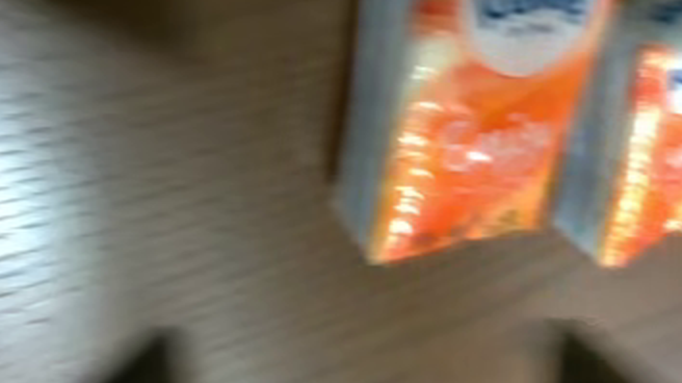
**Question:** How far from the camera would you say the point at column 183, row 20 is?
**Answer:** 12.1 centimetres

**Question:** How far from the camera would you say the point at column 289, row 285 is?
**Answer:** 17.5 centimetres

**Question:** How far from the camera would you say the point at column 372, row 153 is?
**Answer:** 14.0 centimetres

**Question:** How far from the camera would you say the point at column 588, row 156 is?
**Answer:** 16.3 centimetres

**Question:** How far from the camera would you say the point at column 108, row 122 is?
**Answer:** 12.7 centimetres

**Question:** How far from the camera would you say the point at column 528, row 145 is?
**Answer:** 14.1 centimetres

